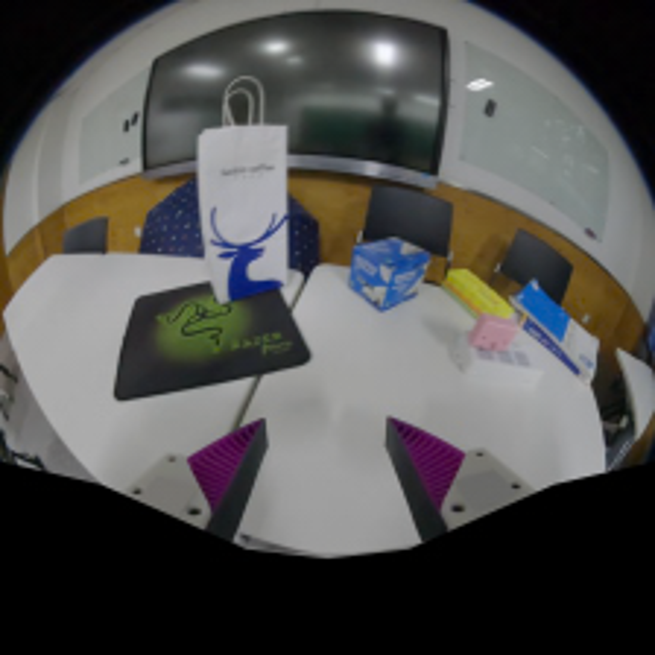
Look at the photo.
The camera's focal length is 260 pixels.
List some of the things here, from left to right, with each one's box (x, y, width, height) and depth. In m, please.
1. black mouse pad: [114, 284, 196, 117], 0.330 m
2. white paper bag: [199, 126, 90, 178], 0.288 m
3. blue cardboard box: [351, 237, 79, 73], 0.386 m
4. black chair: [363, 187, 90, 79], 1.083 m
5. yellow box: [442, 269, 73, 50], 0.470 m
6. white box: [450, 333, 94, 53], 0.320 m
7. pink object: [468, 313, 50, 38], 0.304 m

